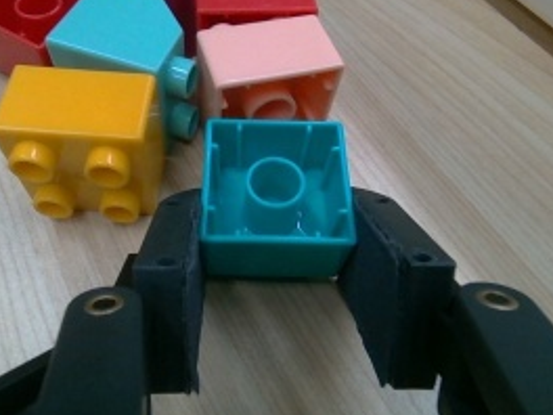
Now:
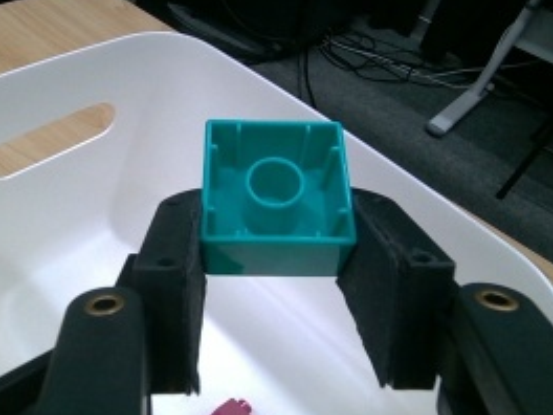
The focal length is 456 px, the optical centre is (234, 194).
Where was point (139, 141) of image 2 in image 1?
out of view
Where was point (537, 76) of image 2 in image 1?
out of view
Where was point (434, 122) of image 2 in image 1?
out of view
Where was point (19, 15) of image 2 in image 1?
out of view
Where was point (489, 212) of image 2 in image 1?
out of view
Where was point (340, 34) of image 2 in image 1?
out of view
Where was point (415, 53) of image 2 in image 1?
out of view
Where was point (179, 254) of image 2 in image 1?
on the gripper
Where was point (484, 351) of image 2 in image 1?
on the gripper
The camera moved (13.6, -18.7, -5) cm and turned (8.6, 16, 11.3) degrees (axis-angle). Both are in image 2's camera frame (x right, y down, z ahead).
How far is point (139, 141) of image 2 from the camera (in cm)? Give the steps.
In image 1: out of view, so can't triangulate
Depth by eye ~ 30.9 cm
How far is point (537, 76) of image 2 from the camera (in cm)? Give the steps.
In image 1: out of view, so can't triangulate
Depth by eye ~ 183.8 cm
